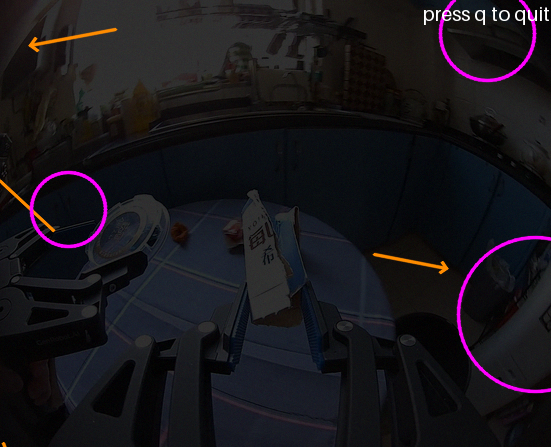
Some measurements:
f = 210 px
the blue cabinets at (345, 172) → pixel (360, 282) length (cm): 59.3
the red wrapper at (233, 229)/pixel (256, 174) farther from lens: pixel (256, 174)
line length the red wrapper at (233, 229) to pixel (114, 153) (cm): 42.4
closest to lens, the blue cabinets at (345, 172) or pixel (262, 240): pixel (262, 240)
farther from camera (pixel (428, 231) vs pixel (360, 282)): pixel (428, 231)
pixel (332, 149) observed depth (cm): 69.2
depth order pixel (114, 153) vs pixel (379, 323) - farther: pixel (114, 153)
